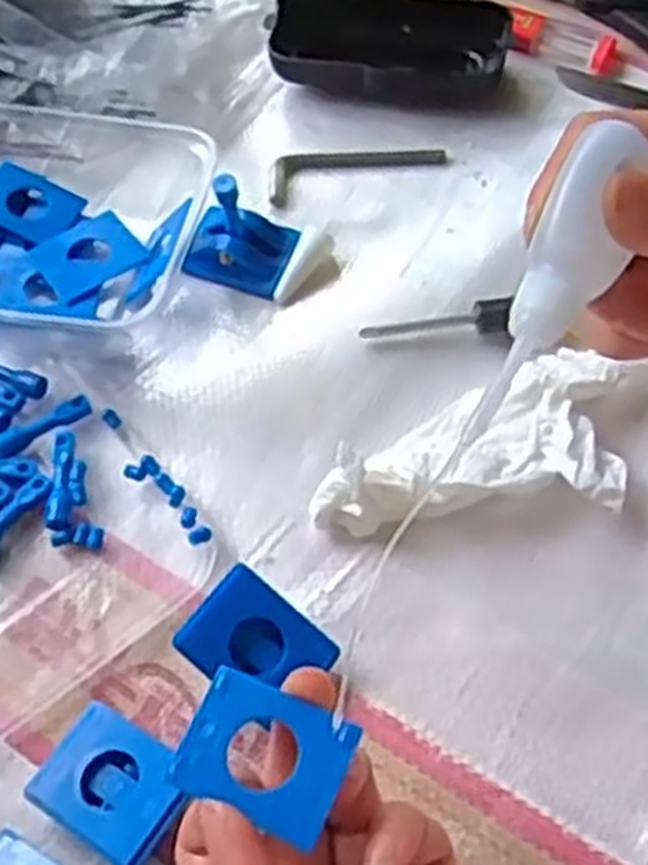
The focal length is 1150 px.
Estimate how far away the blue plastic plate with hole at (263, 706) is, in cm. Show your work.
Opposite edges: (190, 721), (339, 794)
Real size: about 4.1 cm
Size in pixels = sqrt((339 - 190)^2 + (794 - 721)^2) = 166 px
Distance from the camera = focal length * real size / size in pixels = 1150 * 4.1 / 166 = 28.4 cm
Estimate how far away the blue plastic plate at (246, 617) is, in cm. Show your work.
Opposite edges: (224, 575), (333, 668)
Real size: about 4.6 cm
Size in pixels = sqrt((333 - 224)^2 + (668 - 575)^2) = 143 px
Distance from the camera = focal length * real size / size in pixels = 1150 * 4.6 / 143 = 37.0 cm
